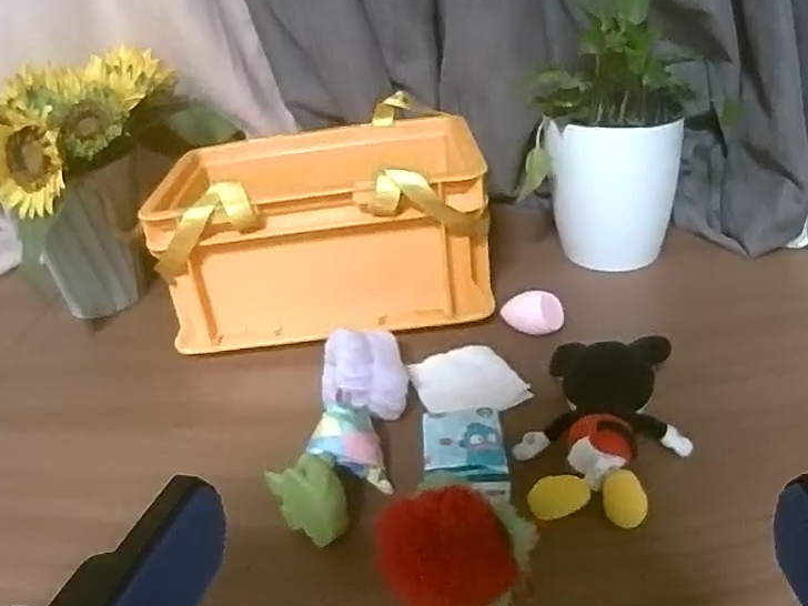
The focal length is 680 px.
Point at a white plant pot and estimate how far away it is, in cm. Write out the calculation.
Position in the image: (614, 180)
Opposite edges: (553, 197), (674, 194)
Span in pixels = √((674 − 553)² + (197 − 194)²) = 121 px
Real span ≈ 11.9 cm
Distance = focal length × real span ÷ span in pixels = 680 × 11.9 ÷ 121 = 66.9 cm
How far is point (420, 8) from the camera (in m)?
0.704
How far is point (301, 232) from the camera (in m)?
0.528
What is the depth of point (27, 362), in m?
0.573
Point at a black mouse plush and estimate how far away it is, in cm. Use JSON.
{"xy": [608, 380], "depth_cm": 46.3}
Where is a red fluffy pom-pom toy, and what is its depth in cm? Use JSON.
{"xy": [447, 561], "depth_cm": 32.0}
